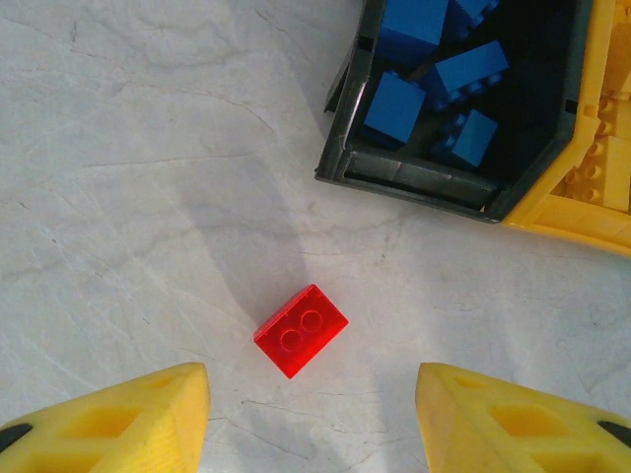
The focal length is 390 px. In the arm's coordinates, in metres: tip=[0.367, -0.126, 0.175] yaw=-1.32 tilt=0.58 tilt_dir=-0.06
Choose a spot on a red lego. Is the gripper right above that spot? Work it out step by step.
Red lego: pixel (301, 329)
Going straight down, the gripper lands at: (264, 320)
Offset right in the image ≈ 0.020 m
Offset up in the image ≈ -0.005 m
Image right, in the arm's axes = (cos(yaw), sin(yaw)) = (cos(-1.32), sin(-1.32)) = (0.248, -0.969)
Image up, in the arm's axes = (-sin(yaw), cos(yaw)) = (0.969, 0.248)
Move = offset right × image right + offset up × image up = 0.020 × (0.248, -0.969) + (-0.005) × (0.969, 0.248) = (0.000, -0.021) m
Target = tip + move = (0.367, -0.126) + (0.000, -0.021) = (0.367, -0.147) m
Distance to move = √(0.000² + (-0.021)²) = 0.021 m
Lined up (within 0.02 m)? 0.021 ≥ 0.02, so no
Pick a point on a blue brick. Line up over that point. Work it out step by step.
Blue brick: pixel (397, 102)
Going straight down, the gripper lands at: (264, 320)
Offset right in the image ≈ 0.082 m
Offset up in the image ≈ 0.136 m
Image right, in the arm's axes = (cos(yaw), sin(yaw)) = (cos(-1.32), sin(-1.32)) = (0.248, -0.969)
Image up, in the arm's axes = (-sin(yaw), cos(yaw)) = (0.969, 0.248)
Move = offset right × image right + offset up × image up = 0.082 × (0.248, -0.969) + 0.136 × (0.969, 0.248) = (0.152, -0.046) m
Target = tip + move = (0.367, -0.126) + (0.152, -0.046) = (0.519, -0.172) m
Distance to move = √(0.152² + (-0.046)²) = 0.159 m
Already lined up (within 0.02 m)? 0.159 ≥ 0.02, so no
